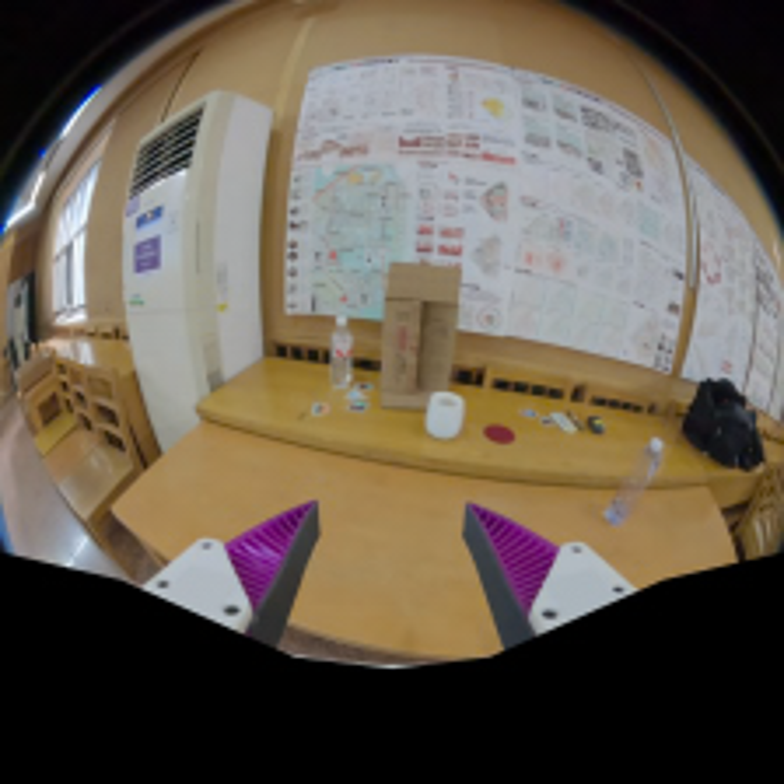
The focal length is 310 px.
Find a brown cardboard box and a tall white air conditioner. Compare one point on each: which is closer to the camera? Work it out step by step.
Brown cardboard box: pixel (421, 313), depth ≈ 90.9 cm
Tall white air conditioner: pixel (190, 239), depth ≈ 67.1 cm
Depths: 67.1 < 90.9
Closer to the camera: tall white air conditioner
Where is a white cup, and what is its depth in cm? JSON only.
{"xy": [446, 418], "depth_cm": 72.6}
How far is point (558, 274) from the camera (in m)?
0.895
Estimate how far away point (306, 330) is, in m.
1.190
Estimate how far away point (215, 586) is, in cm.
6.8
